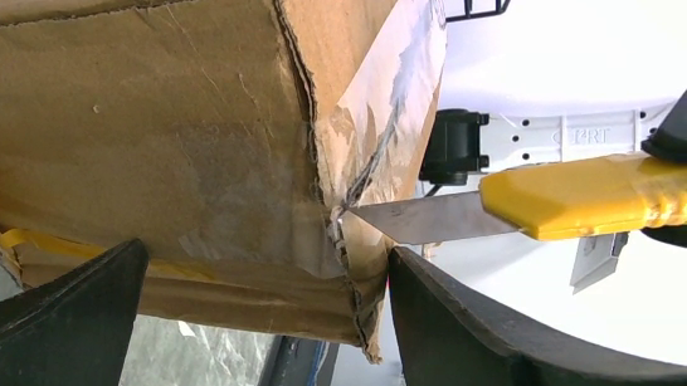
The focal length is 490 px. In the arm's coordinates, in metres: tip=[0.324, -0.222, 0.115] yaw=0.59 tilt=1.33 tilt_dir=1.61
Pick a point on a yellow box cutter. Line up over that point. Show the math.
Yellow box cutter: pixel (624, 193)
Where the gripper would land: (263, 255)
Error right in the image ≈ -0.015 m (as if seen from straight overhead; perspective puts the point's pixel right of the landing spot)
Error up in the image ≈ 0.015 m
Image right, in the arm's axes = (cos(yaw), sin(yaw)) = (cos(0.59), sin(0.59)) = (0.831, 0.556)
Image up, in the arm's axes = (-sin(yaw), cos(yaw)) = (-0.556, 0.831)
Move = error right × image right + error up × image up = -0.015 × (0.831, 0.556) + 0.015 × (-0.556, 0.831) = (-0.021, 0.004) m
Goal = tip + move = (0.324, -0.222) + (-0.021, 0.004) = (0.303, -0.218) m
Distance to move = √((-0.021)² + 0.004²) = 0.021 m
Lined up before moving (within 0.02 m)? 0.021 ≥ 0.02, so no
